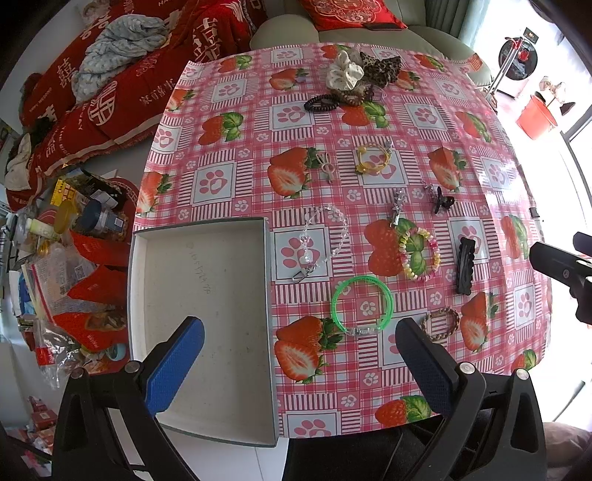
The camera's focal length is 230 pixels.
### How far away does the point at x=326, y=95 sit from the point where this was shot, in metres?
roughly 0.335 metres

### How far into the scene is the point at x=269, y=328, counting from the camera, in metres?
roughly 0.241 metres

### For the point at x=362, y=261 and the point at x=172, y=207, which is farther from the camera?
the point at x=172, y=207

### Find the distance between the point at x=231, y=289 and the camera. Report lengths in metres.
roughly 0.280 metres

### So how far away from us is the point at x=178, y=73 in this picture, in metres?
roughly 0.686 metres

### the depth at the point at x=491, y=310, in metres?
roughly 0.245 metres

